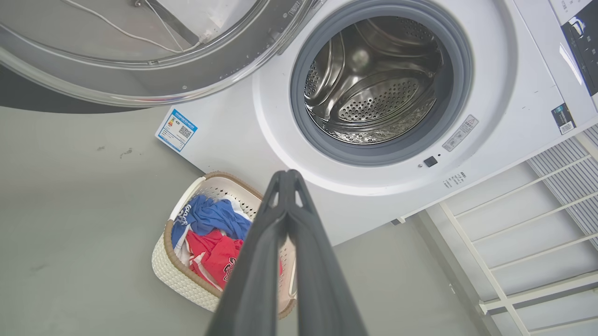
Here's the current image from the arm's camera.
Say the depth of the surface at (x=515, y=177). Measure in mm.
Around 1539 mm.

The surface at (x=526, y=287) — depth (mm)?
Approximately 1455 mm.

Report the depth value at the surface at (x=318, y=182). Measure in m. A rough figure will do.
0.59 m.

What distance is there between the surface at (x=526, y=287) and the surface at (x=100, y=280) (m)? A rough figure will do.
Somewhere around 2.28 m.

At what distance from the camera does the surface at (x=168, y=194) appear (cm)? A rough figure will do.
It's roughly 56 cm from the lens.

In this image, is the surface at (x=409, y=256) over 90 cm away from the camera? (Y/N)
Y

